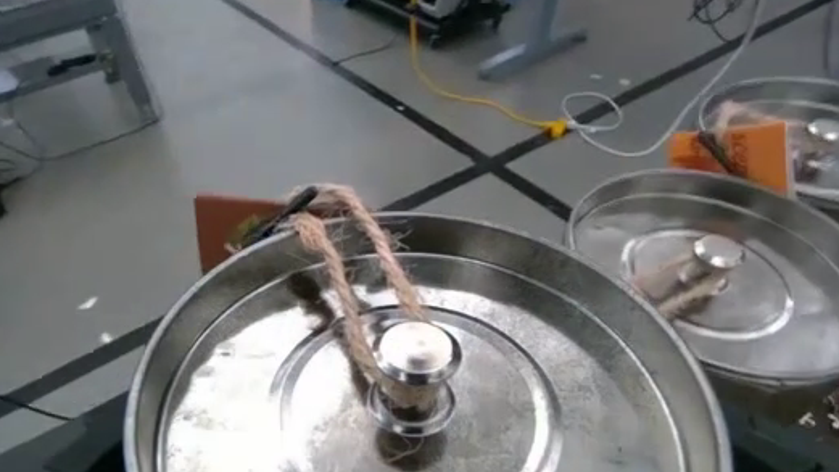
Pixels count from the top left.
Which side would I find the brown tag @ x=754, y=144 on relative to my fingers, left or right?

right

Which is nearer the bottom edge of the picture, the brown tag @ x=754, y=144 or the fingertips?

the fingertips

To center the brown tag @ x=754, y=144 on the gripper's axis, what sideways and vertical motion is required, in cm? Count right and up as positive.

(10.6, 4.3)

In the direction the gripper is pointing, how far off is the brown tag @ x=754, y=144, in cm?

6.0

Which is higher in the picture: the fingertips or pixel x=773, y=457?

the fingertips

